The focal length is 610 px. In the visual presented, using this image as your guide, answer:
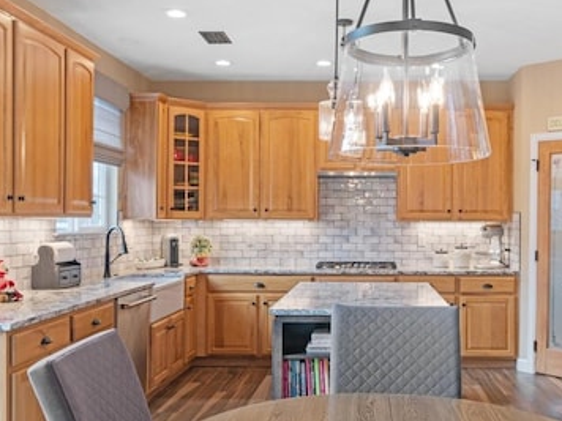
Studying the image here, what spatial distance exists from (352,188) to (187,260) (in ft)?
5.75

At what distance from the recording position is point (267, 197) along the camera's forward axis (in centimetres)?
577

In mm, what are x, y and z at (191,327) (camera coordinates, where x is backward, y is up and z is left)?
(-5367, -1000, 748)

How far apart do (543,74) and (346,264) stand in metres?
2.44

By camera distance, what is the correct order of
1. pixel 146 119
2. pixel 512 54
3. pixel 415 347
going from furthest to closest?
pixel 146 119, pixel 512 54, pixel 415 347

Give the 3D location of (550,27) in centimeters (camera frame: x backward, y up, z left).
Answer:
(-409, 127, -187)

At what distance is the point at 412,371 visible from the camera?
2.23m

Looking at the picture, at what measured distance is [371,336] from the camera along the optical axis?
2279 millimetres

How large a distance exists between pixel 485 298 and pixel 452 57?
12.9ft

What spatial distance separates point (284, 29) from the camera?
14.3 ft

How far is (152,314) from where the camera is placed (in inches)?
176

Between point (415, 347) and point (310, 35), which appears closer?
point (415, 347)

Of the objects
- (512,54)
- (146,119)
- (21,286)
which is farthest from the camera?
(146,119)

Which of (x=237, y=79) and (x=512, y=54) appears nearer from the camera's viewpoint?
(x=512, y=54)

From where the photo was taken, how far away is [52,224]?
4.30 meters

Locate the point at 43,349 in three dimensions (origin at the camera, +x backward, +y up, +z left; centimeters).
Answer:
(-295, -64, 107)

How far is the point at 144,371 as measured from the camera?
14.1 ft

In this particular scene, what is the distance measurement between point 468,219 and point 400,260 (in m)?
0.79

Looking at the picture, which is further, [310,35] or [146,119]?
[146,119]

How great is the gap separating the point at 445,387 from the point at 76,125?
2.70m

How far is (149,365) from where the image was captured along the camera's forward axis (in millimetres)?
4418

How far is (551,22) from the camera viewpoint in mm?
3995

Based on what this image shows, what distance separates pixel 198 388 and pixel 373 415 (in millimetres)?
3338
